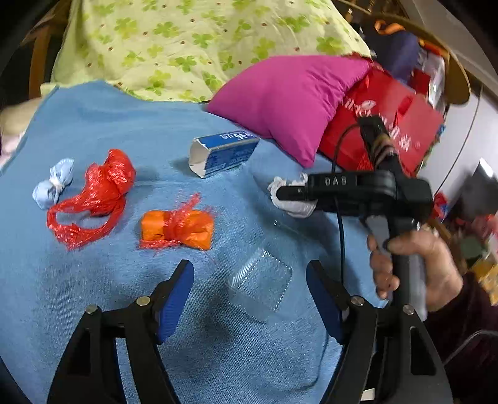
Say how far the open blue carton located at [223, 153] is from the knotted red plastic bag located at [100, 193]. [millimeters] Approx. 153 mm.
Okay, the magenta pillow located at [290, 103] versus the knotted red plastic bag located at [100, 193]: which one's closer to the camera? The knotted red plastic bag.
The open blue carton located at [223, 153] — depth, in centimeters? Approx. 23.0 cm.
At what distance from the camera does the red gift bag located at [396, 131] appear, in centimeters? Approx. 35.1 cm.
